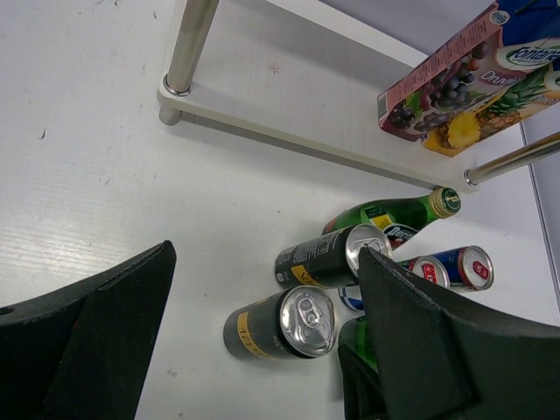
required lateral move for the silver-topped can at (x=429, y=267):
right
Euclidean distance to the dark can at (x=290, y=324) from fingertips:
131mm
the bottle at (x=401, y=218) L/R of the fingertips:
right
the silver-topped can at (x=429, y=267) forward distance from tips along the gripper's axis:
103mm
the bottle at (x=401, y=218) ahead of fingertips along the gripper's pointing direction:
145mm
the white shelf leg at (x=199, y=12) horizontal side vs hand:
left
